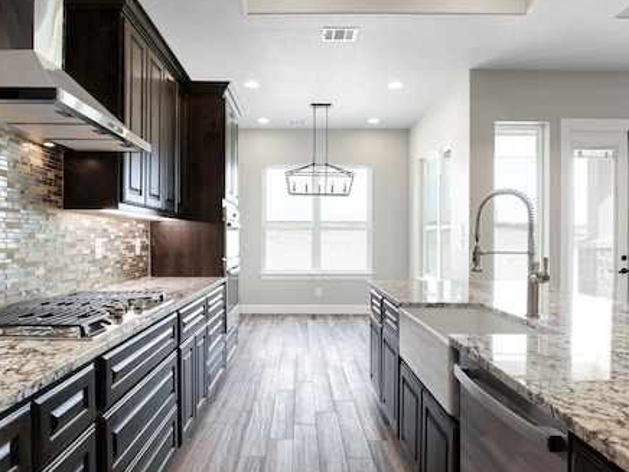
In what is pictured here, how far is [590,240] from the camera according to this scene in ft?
15.2

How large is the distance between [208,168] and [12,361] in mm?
3003

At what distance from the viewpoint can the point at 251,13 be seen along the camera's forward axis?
3250 mm

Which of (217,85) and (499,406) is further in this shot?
(217,85)

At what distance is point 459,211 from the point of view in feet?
15.5

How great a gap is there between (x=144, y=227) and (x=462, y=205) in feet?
10.0

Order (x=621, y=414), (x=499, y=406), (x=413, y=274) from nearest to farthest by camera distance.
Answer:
(x=621, y=414) < (x=499, y=406) < (x=413, y=274)

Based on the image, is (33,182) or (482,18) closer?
(33,182)

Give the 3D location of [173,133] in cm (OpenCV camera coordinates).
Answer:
(-116, -84, 366)

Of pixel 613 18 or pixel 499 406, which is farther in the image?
pixel 613 18

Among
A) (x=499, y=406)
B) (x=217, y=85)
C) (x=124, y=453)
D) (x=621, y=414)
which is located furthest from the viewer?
(x=217, y=85)

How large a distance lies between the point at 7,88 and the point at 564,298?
2.79 metres

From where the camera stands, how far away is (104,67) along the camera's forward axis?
8.23ft

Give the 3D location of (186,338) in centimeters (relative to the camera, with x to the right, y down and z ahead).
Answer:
(-74, 59, 258)

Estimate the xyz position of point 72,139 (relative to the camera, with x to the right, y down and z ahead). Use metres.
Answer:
(-1.21, -0.48, 2.19)

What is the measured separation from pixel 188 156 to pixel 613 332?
3420mm

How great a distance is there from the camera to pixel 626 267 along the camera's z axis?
4.65m

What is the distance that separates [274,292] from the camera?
7039mm

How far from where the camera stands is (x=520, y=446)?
1145mm

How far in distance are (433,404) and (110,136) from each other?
1.85m

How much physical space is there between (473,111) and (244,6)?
8.00 ft

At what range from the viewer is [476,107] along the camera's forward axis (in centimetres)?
447

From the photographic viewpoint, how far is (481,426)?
4.57 feet
